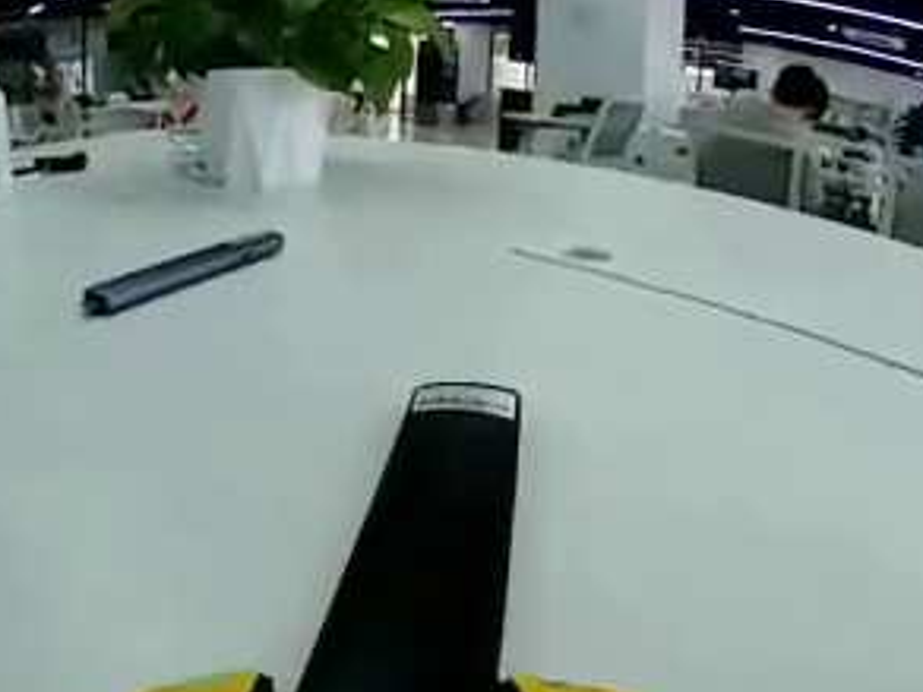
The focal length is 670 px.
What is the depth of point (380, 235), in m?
0.479
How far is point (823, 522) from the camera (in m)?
0.168
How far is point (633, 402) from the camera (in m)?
0.241
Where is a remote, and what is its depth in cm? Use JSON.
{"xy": [415, 589], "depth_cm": 13.5}
